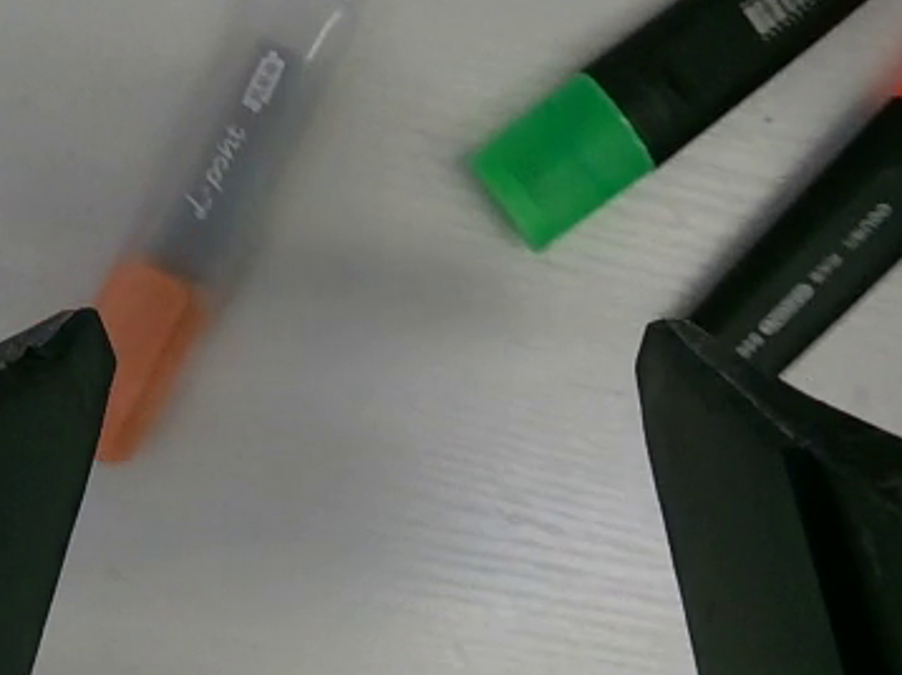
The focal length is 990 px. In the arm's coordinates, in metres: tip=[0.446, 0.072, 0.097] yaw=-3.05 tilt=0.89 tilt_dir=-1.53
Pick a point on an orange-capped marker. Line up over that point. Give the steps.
Orange-capped marker: pixel (890, 182)
Going straight down, the gripper lands at: (363, 304)
Offset right in the picture ≈ 0.113 m
Offset up in the picture ≈ 0.026 m
Picture right, in the arm's axes = (cos(yaw), sin(yaw)) = (cos(-3.05), sin(-3.05)) = (-0.996, -0.091)
Picture up, in the arm's axes = (-sin(yaw), cos(yaw)) = (0.091, -0.996)
Move = offset right × picture right + offset up × picture up = 0.113 × (-0.996, -0.091) + 0.026 × (0.091, -0.996) = (-0.110, -0.036) m
New position = tip + move = (0.446, 0.072) + (-0.110, -0.036) = (0.336, 0.036) m
Length of the move = √((-0.110)² + (-0.036)²) = 0.116 m
Lined up to begin with (within 0.02 m)? 0.116 ≥ 0.02, so no
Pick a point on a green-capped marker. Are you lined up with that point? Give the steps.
Green-capped marker: pixel (689, 64)
Going straight down, the gripper lands at: (363, 304)
Offset right in the picture ≈ 0.069 m
Offset up in the picture ≈ 0.051 m
Picture right, in the arm's axes = (cos(yaw), sin(yaw)) = (cos(-3.05), sin(-3.05)) = (-0.996, -0.091)
Picture up, in the arm's axes = (-sin(yaw), cos(yaw)) = (0.091, -0.996)
Move = offset right × picture right + offset up × picture up = 0.069 × (-0.996, -0.091) + 0.051 × (0.091, -0.996) = (-0.064, -0.057) m
New position = tip + move = (0.446, 0.072) + (-0.064, -0.057) = (0.382, 0.015) m
Length of the move = √((-0.064)² + (-0.057)²) = 0.086 m
Lined up (within 0.02 m)? 0.086 ≥ 0.02, so no
